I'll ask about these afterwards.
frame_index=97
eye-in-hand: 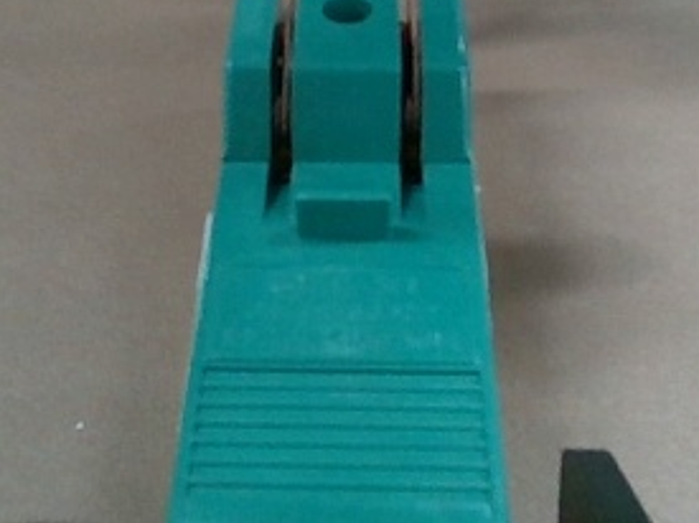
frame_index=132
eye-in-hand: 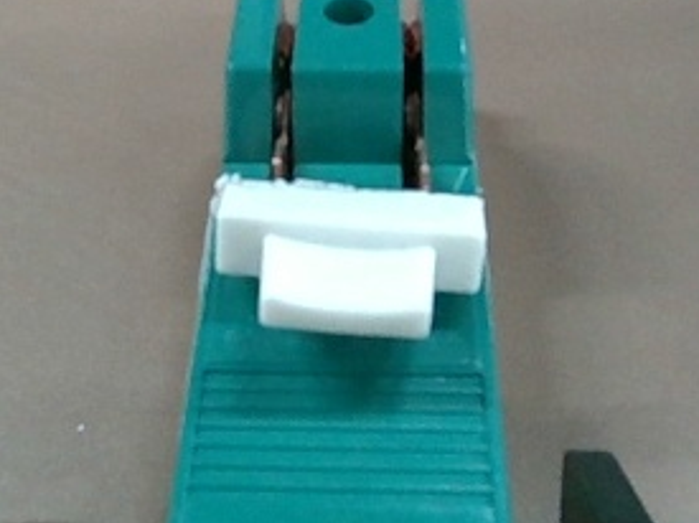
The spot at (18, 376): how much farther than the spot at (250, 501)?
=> around 4.8 cm
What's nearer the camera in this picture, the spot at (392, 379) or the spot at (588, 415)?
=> the spot at (392, 379)
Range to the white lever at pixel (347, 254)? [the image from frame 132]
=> around 13.9 cm
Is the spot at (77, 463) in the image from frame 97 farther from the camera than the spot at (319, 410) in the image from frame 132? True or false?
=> true
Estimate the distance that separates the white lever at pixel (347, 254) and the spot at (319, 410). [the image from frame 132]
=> around 2.1 cm
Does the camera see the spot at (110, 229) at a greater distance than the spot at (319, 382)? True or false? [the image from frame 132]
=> true
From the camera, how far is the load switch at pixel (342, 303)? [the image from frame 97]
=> around 14.9 cm
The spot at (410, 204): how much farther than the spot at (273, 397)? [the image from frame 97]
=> around 2.3 cm
